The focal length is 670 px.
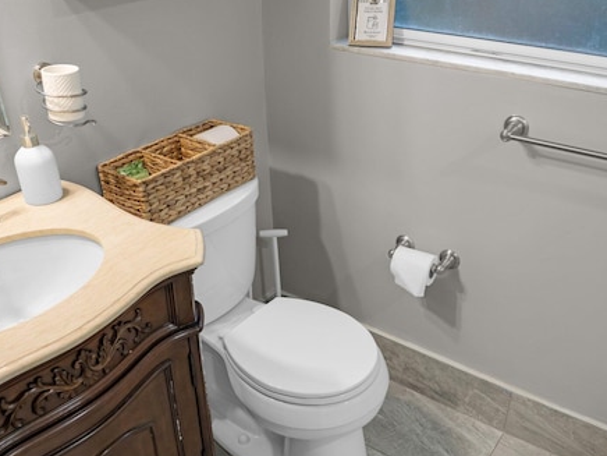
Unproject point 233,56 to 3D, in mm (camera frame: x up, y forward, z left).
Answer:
(515, 2037, 211)

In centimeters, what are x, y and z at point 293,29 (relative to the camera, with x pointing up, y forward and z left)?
(59, 203, 3)

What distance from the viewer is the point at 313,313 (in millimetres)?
1899

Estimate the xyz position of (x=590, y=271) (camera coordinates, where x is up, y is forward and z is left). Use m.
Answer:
(-0.11, 1.76, -0.76)

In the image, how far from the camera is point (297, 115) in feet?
7.05

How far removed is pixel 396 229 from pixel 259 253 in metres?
0.56

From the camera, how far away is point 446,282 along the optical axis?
2.06 m

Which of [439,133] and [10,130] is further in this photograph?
[439,133]

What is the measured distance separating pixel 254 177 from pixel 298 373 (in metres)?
0.57

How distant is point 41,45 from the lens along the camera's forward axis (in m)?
1.54

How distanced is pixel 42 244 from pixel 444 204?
1101 mm

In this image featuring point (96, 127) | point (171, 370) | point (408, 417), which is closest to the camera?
point (171, 370)

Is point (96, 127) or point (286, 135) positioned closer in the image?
point (96, 127)

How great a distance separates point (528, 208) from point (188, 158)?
36.3 inches

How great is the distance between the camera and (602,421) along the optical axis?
1.93 meters

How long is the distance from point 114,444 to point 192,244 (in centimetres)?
42

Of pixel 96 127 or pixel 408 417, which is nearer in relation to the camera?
pixel 96 127

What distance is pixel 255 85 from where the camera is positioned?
216 cm

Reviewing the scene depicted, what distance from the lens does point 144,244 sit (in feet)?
4.40

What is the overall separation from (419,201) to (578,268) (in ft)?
1.59

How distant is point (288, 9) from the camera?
2010 mm

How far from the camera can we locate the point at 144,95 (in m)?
1.81

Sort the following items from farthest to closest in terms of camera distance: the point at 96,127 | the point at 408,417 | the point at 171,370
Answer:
the point at 408,417 > the point at 96,127 > the point at 171,370
